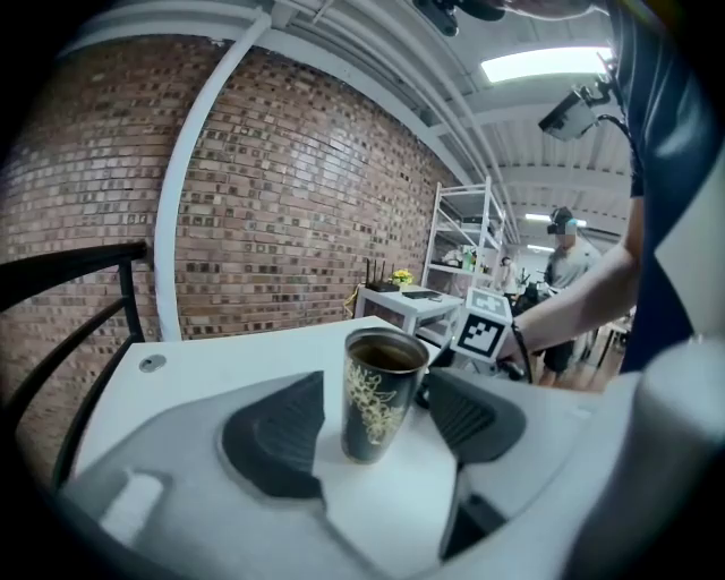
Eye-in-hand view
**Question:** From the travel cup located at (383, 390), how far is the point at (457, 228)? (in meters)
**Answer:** About 1.87 meters.

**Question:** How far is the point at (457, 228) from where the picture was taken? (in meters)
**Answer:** About 1.60 meters.

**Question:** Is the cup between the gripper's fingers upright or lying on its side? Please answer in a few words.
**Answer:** It is upright.

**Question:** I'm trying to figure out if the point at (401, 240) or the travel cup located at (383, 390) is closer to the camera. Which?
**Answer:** The travel cup located at (383, 390).

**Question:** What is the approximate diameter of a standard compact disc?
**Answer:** A standard compact disc is approximately 12 centimetres in diameter.

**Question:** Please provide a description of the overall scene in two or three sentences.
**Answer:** The photograph shows an indoor workspace seen through a wide-angle lens, with a dark, floral-patterned cup on a white table between two gripper fingers. A brick wall stands on the left, and a white shelving unit and a smaller table are visible further back. A person's arm extends in from the right beside a cube bearing black-and-white markers, and other people are present in the background.

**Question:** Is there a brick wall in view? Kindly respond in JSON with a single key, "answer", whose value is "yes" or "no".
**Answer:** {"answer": "yes"}

